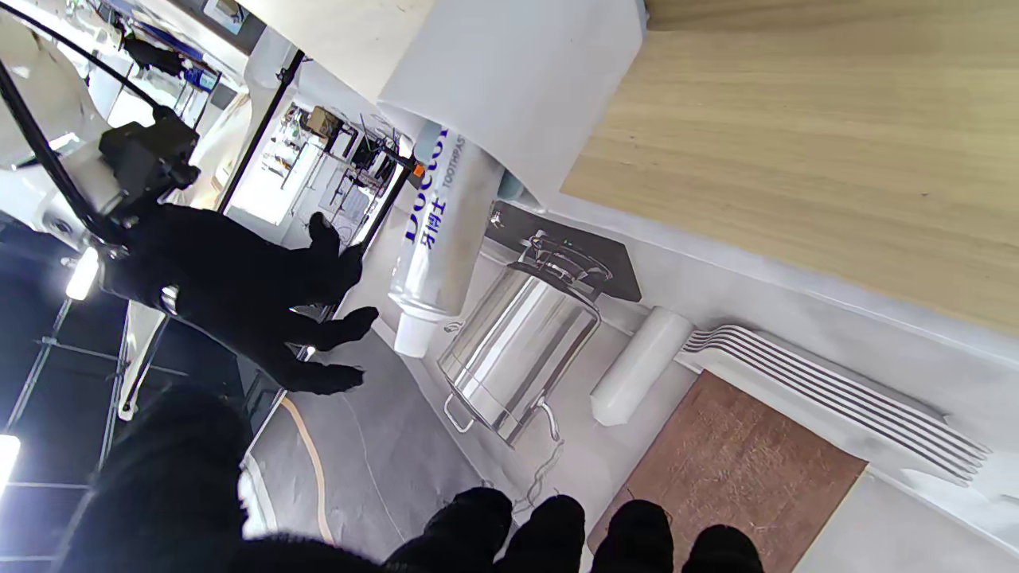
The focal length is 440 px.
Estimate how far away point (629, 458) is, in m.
0.528
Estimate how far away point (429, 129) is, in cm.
21.0
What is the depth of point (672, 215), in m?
0.501
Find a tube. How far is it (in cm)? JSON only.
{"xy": [447, 224], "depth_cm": 18.7}
